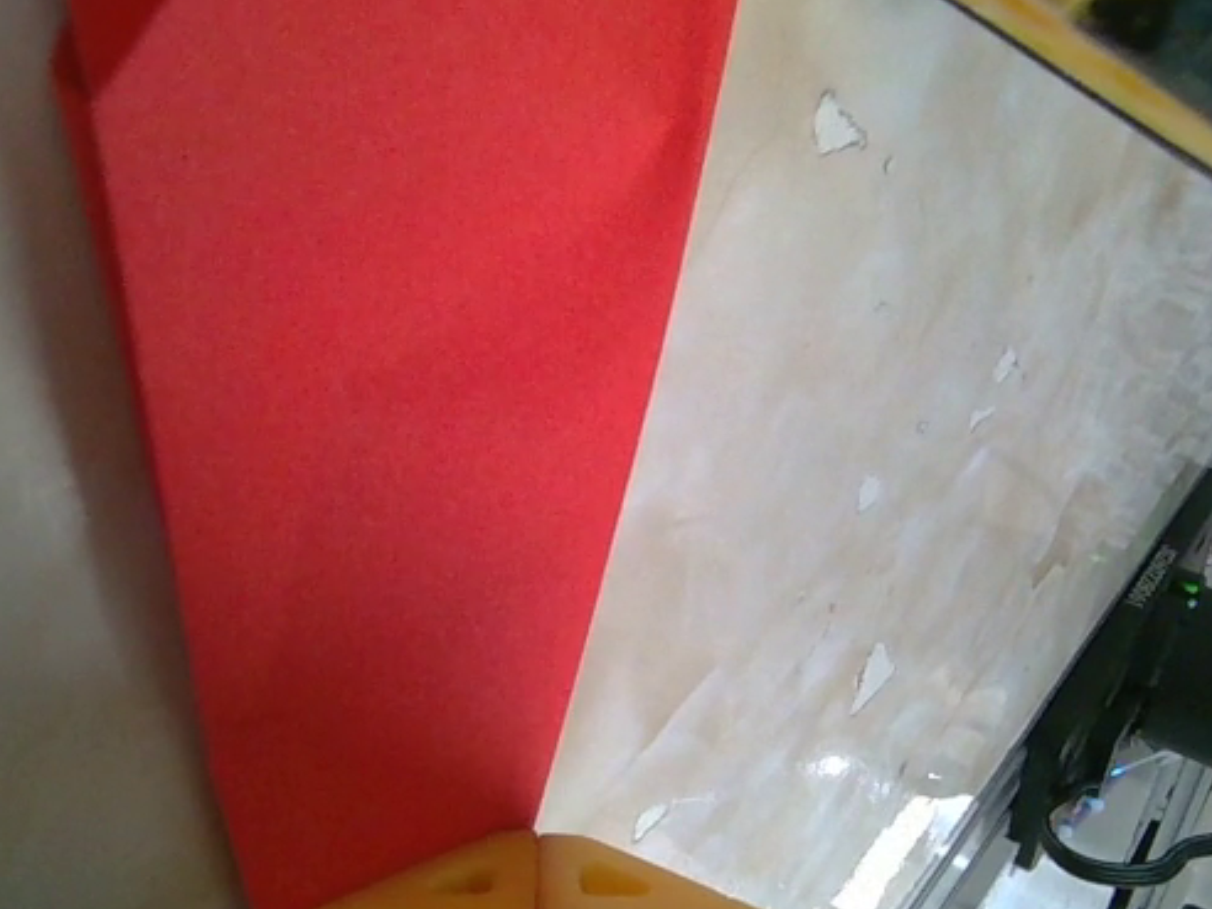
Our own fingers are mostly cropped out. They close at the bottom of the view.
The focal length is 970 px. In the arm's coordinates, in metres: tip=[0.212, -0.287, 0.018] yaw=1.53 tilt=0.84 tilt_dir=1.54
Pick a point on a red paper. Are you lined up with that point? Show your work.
Red paper: pixel (387, 163)
Where the gripper would land, going straight down: (500, 859)
Offset right in the image: about -0.014 m
Offset up in the image: about 0.066 m
Image right, in the arm's axes = (cos(yaw), sin(yaw)) = (cos(1.53), sin(1.53)) = (0.041, 0.999)
Image up, in the arm's axes = (-sin(yaw), cos(yaw)) = (-0.999, 0.041)
Move = offset right * image right + offset up * image up = -0.014 * (0.041, 0.999) + 0.066 * (-0.999, 0.041) = (-0.067, -0.011) m
Target = tip + move = (0.212, -0.287) + (-0.067, -0.011) = (0.145, -0.298) m
Distance to move = sqrt((-0.067)^2 + (-0.011)^2) = 0.068 m
Lined up (within 0.02 m)? 0.068 >= 0.02, so no
